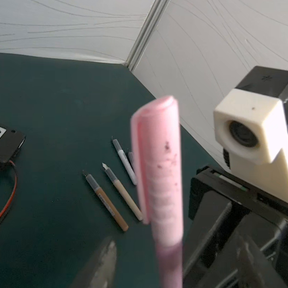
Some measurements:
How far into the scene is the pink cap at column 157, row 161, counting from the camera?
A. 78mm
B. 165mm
A. 78mm

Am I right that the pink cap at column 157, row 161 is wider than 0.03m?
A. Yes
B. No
B. No

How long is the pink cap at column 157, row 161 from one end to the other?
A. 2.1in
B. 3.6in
A. 2.1in

